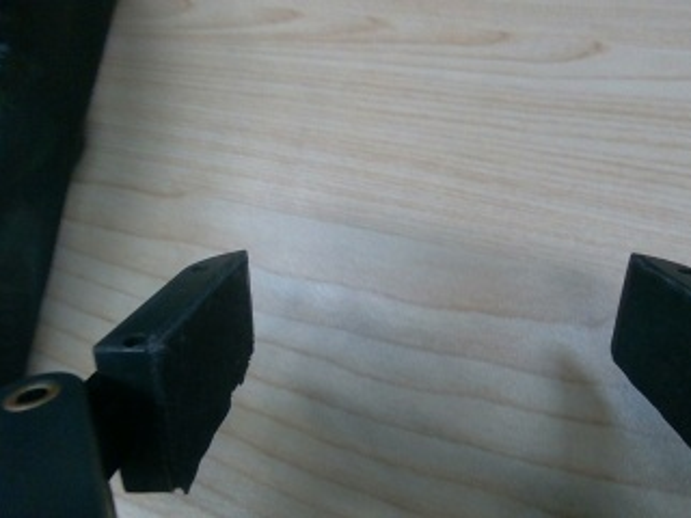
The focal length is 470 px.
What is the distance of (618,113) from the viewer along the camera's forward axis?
14.3cm

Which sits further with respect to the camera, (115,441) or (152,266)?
(152,266)

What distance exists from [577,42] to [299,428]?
159 mm

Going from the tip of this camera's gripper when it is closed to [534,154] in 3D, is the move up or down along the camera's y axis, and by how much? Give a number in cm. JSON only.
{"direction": "up", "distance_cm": 3.9}

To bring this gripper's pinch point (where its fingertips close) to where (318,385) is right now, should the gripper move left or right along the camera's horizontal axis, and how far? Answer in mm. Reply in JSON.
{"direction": "left", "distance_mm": 25}

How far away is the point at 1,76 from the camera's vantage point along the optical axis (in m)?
0.167

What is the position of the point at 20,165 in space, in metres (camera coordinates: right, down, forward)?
(-0.102, -0.030, 0.156)

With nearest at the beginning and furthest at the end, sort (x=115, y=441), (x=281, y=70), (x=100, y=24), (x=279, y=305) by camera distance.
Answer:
1. (x=115, y=441)
2. (x=279, y=305)
3. (x=281, y=70)
4. (x=100, y=24)

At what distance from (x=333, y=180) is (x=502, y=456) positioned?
3.55 inches

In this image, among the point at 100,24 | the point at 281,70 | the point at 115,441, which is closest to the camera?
the point at 115,441

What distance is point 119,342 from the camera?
0.066m

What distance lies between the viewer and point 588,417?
3.99 inches

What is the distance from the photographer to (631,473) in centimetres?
9.4

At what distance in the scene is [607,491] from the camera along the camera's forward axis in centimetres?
9.4

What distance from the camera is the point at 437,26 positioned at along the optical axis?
176mm

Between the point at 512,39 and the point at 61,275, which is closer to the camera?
the point at 61,275

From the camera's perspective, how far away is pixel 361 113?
0.159 meters

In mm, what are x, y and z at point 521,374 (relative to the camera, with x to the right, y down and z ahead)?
(42, 28, 109)

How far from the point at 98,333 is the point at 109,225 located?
1.43 inches

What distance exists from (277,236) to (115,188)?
0.060m

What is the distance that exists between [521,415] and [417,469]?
0.087 feet

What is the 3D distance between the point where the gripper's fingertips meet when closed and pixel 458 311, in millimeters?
15

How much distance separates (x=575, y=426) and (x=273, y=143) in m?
0.121

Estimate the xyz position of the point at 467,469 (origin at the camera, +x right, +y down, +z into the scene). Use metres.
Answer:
(0.027, 0.046, 0.101)

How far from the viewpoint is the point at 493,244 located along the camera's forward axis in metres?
0.127

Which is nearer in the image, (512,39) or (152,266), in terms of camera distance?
(152,266)

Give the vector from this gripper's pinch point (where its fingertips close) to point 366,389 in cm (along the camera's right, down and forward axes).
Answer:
(-1.3, 2.5, 0.2)
